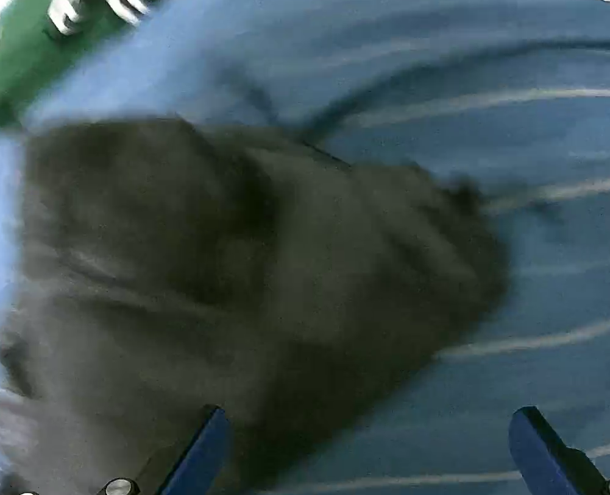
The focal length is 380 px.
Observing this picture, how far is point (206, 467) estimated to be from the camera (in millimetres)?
90

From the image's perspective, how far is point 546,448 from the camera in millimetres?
67

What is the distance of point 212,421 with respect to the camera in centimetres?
9.9

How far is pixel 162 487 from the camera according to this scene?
68 mm

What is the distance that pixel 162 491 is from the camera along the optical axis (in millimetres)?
67

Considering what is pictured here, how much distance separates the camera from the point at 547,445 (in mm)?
68

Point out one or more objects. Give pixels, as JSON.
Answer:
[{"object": "black leather jacket", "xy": [225, 270]}, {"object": "blue striped bedspread", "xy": [585, 270]}, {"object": "green garment", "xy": [49, 45]}]
